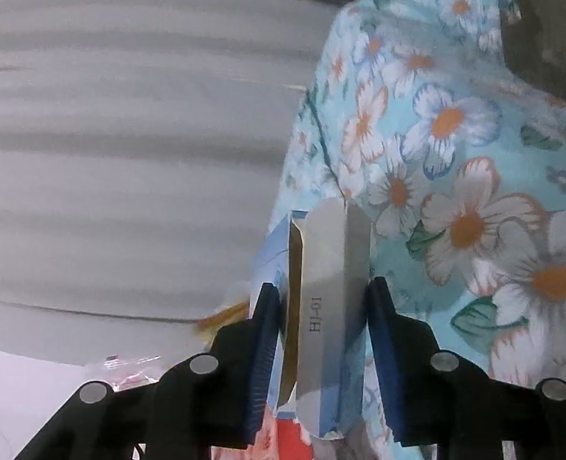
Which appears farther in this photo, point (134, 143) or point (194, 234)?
point (194, 234)

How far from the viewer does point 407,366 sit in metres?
0.077

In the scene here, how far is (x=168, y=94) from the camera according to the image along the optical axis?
101.8 centimetres

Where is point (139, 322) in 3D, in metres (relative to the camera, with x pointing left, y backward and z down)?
(0.628, -1.528, 0.407)

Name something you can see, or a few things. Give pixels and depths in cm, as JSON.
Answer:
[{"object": "floral cloth", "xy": [537, 262], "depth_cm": 11.5}]

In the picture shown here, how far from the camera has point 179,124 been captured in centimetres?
107.6

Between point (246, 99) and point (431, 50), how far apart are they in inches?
35.57

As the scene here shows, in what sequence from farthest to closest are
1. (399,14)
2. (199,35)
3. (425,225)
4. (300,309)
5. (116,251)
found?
(116,251)
(199,35)
(399,14)
(425,225)
(300,309)

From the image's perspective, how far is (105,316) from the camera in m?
1.504

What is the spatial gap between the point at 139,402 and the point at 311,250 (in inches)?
2.58

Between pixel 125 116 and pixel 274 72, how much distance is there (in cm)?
46.8

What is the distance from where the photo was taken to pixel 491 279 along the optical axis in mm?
137

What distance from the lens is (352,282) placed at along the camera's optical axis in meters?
0.110

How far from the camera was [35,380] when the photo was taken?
1306 mm

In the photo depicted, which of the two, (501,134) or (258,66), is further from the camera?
(258,66)

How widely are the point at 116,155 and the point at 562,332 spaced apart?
1281mm

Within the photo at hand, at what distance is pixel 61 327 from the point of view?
1.395 metres

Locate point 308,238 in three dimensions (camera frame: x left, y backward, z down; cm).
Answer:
(-0.8, -11.4, 0.3)
